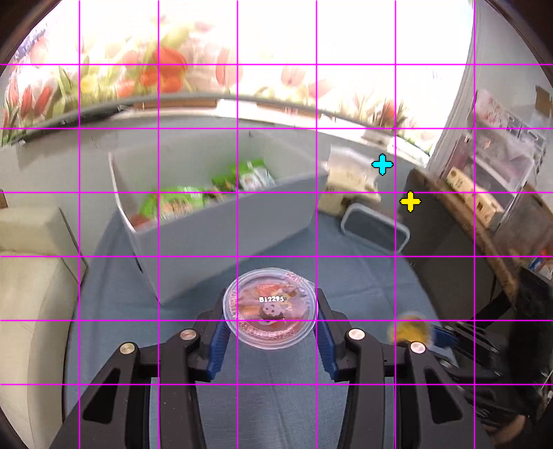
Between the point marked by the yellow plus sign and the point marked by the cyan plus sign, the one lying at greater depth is the point marked by the yellow plus sign.
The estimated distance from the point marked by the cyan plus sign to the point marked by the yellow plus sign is 0.27 m.
